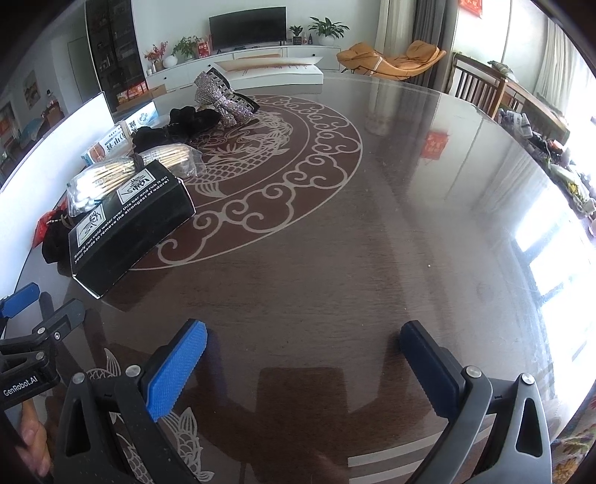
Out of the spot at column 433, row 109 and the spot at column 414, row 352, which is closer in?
the spot at column 414, row 352

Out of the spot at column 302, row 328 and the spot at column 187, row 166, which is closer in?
the spot at column 302, row 328

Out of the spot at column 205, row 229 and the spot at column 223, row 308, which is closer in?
the spot at column 223, row 308

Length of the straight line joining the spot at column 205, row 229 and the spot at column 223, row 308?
6.4 cm

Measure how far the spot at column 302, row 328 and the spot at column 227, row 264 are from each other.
6.3 cm

